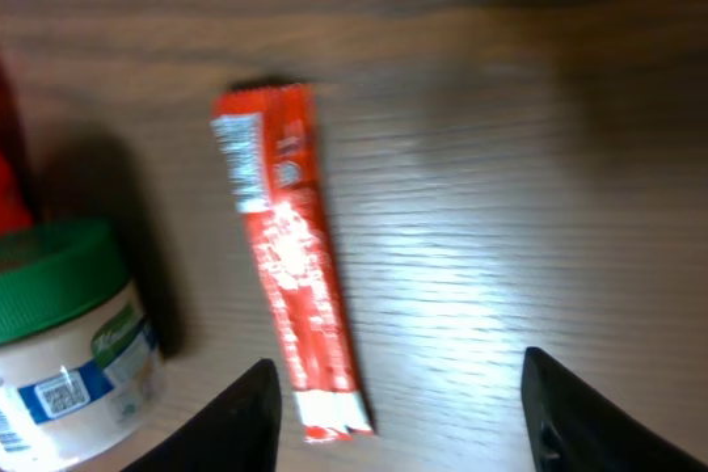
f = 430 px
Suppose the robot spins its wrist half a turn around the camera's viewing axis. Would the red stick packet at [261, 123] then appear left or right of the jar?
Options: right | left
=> left
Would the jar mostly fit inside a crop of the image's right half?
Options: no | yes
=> no
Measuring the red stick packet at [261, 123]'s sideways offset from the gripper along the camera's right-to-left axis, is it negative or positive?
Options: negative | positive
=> positive
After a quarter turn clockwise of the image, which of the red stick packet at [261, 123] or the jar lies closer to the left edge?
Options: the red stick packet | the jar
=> the jar
